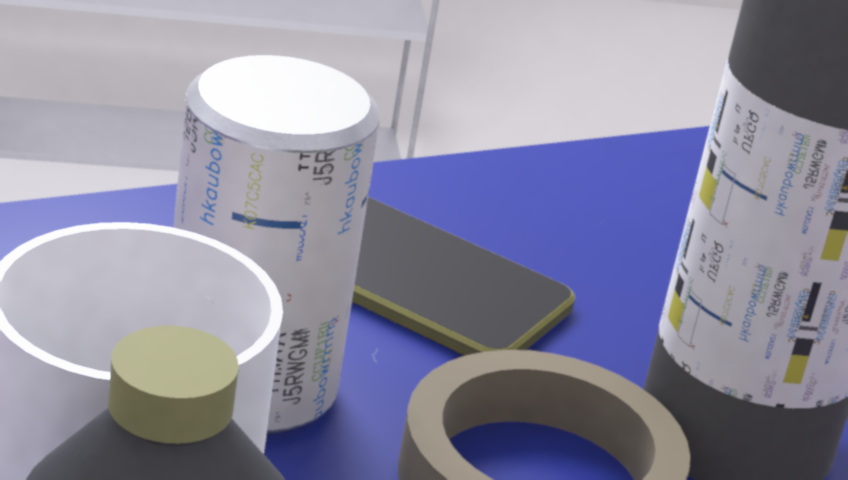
**Question:** Find the distance between the spot at pixel (658, 167) and the camera. Answer in centimeters. Digits only.
**Answer:** 89.2

**Question:** Find the distance between the mug at (112, 300) and the camera. Answer in centimeters. Digits only.
**Answer:** 56.1

**Question:** Find the distance between the can at (285, 203) and the camera. Answer in centimeters. Digits only.
**Answer:** 60.6

**Question:** Find the distance between the spot at pixel (308, 269) and the camera. Answer in centimeters. Digits only.
**Answer:** 62.3

